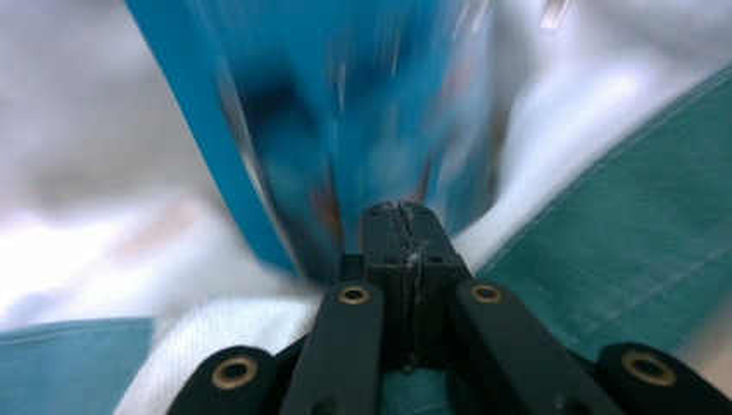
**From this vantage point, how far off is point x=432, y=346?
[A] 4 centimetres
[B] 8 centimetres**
B

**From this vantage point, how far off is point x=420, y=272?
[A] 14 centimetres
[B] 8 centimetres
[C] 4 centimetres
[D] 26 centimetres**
B

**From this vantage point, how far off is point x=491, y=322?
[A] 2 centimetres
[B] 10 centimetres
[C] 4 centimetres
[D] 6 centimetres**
D

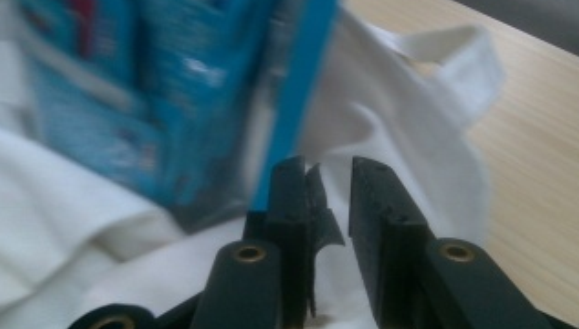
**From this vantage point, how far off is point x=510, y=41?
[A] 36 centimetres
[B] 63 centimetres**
A

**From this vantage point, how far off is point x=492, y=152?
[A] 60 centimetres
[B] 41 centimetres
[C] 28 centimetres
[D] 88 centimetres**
C

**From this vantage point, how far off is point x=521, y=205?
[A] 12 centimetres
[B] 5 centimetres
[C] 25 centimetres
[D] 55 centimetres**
C

